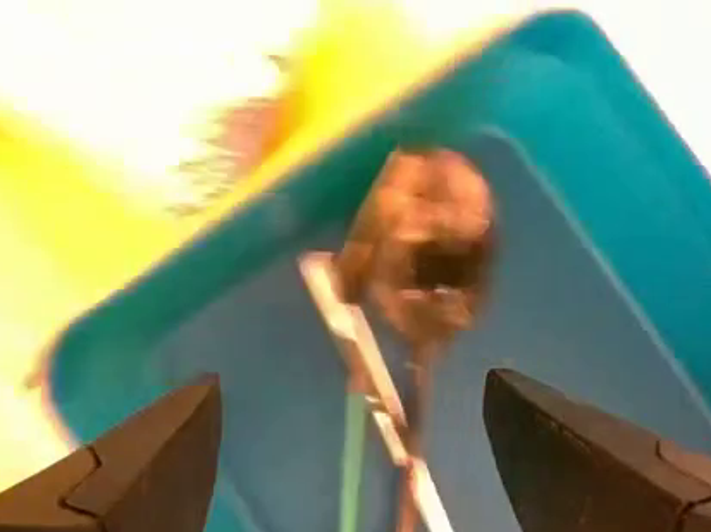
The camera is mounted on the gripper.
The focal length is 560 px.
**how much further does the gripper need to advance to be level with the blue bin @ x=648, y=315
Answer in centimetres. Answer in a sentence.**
Only counting the approach direction, the blue bin @ x=648, y=315 is forward of the fingertip plane by 9.8 cm.

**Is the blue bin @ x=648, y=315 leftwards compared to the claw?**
no

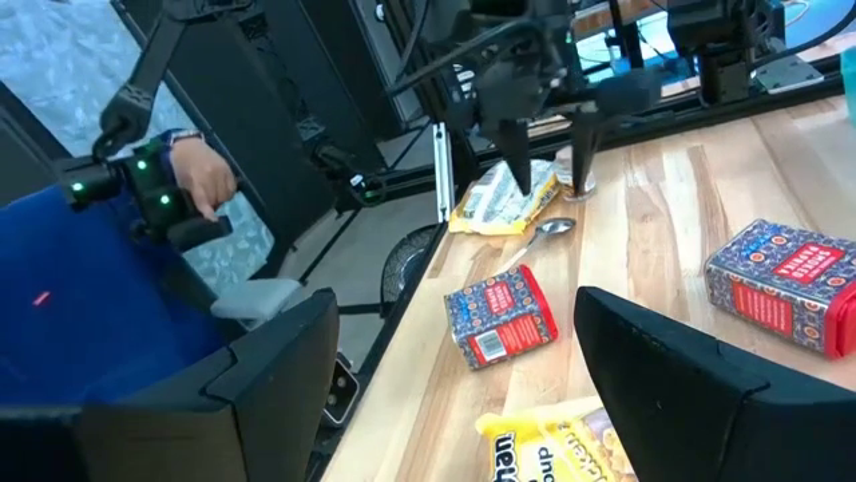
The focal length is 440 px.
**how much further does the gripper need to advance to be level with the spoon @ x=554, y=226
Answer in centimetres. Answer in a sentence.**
Only counting the approach direction, the spoon @ x=554, y=226 is forward of the fingertip plane by 37.5 cm.

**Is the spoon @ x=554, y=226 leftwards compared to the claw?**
no

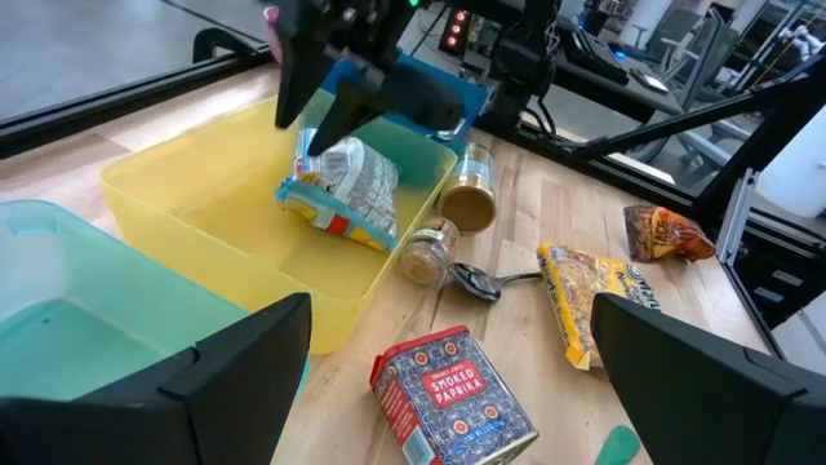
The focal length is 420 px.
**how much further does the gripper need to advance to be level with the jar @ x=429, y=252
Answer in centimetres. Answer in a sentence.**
Only counting the approach direction, the jar @ x=429, y=252 is forward of the fingertip plane by 22.3 cm.

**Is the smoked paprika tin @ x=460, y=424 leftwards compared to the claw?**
no

